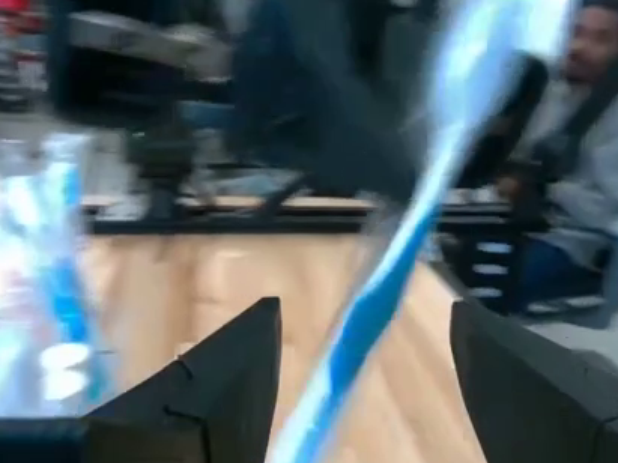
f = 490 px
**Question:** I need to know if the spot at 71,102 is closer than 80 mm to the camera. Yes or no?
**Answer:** No

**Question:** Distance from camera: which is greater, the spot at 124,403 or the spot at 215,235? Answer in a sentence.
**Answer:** For the spot at 124,403 versus the spot at 215,235, the deeper object is the spot at 215,235.

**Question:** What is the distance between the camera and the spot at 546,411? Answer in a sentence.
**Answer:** The depth of the spot at 546,411 is 68 mm.

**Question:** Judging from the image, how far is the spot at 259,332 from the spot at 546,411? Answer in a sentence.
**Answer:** Between the spot at 259,332 and the spot at 546,411, the distance is 47 mm.

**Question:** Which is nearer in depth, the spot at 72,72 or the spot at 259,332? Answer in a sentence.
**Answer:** In the comparison between the spot at 72,72 and the spot at 259,332, the closer to the camera is the spot at 259,332.

